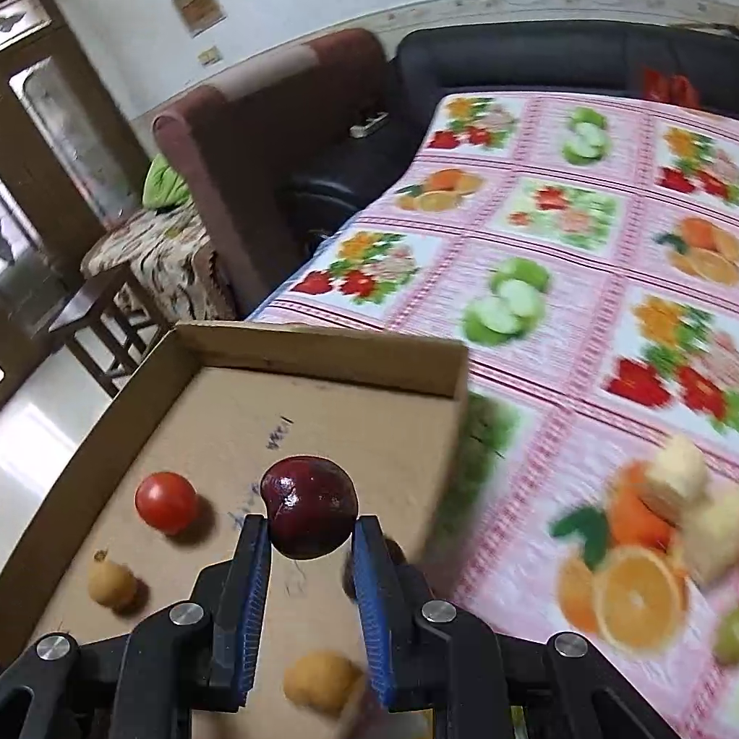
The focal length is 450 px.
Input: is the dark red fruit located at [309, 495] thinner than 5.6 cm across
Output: yes
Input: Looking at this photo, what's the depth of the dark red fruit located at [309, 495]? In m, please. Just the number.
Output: 0.12
